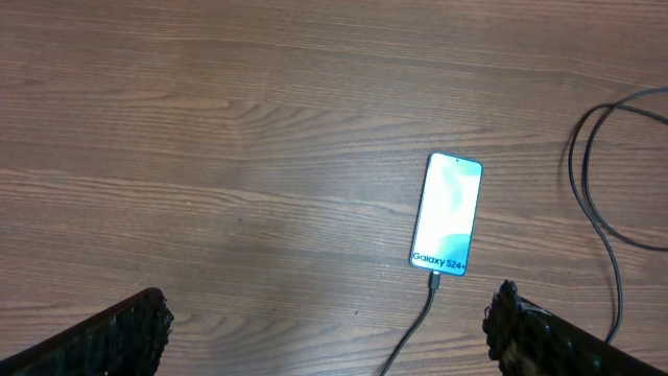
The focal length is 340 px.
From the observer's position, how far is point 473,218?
0.45m

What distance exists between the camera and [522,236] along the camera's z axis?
1.523 feet

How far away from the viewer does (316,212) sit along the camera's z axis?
0.45m

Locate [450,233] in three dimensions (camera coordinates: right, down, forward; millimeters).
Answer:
(153, 60, 450)

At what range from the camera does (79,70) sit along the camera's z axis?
459mm

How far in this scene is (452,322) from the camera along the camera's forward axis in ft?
1.45

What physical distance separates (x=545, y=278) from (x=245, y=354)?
409 millimetres

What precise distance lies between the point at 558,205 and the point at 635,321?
0.602 feet

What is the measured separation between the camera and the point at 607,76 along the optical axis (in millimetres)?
507

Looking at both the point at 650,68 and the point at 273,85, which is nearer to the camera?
the point at 273,85

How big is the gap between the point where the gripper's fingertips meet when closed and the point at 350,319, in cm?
36.5

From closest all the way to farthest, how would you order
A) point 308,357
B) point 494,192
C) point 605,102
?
point 308,357, point 494,192, point 605,102

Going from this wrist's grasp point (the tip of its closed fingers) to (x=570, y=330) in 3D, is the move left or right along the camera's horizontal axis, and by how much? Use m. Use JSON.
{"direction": "right", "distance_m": 0.050}

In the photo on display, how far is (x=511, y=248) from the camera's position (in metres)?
0.46

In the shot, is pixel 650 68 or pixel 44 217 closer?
pixel 44 217

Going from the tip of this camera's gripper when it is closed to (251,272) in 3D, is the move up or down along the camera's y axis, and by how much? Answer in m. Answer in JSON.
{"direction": "down", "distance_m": 0.073}

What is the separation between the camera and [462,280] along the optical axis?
45.0cm

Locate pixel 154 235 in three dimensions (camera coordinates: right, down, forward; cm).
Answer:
(-23.1, 6.0, 43.4)

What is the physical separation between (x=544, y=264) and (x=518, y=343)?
17.72 inches

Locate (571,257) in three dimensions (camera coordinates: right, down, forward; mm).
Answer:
(327, 95, 464)

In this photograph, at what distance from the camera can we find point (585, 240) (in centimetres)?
46.9

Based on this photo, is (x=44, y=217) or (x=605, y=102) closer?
(x=44, y=217)

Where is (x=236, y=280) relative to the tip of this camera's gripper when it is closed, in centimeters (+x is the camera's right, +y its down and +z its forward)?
(-12.5, 8.4, 33.7)

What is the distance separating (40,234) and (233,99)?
0.30m

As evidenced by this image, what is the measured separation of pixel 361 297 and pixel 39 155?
0.46 meters

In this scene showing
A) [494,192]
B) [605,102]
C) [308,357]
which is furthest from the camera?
[605,102]

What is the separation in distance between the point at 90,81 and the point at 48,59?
6.6cm
